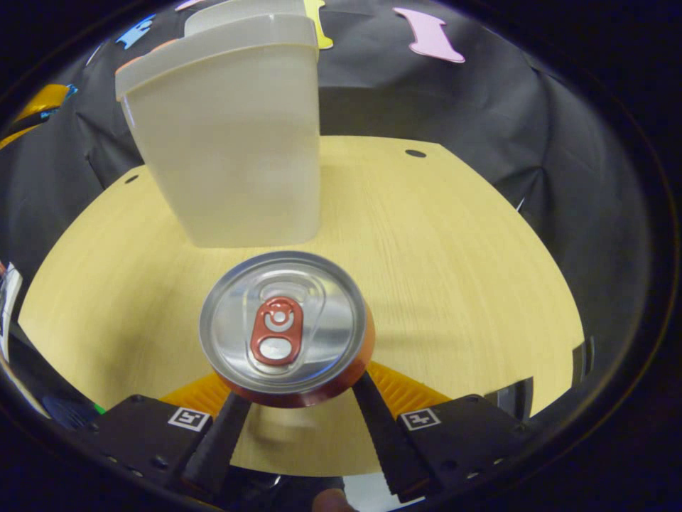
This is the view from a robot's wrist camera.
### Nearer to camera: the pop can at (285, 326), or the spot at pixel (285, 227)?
pop can at (285, 326)

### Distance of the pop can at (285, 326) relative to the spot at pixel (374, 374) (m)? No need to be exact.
0.07

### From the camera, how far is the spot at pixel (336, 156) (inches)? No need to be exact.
18

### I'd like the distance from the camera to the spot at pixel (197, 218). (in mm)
224

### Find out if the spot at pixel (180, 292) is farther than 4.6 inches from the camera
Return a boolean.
True

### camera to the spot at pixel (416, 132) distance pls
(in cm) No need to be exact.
57

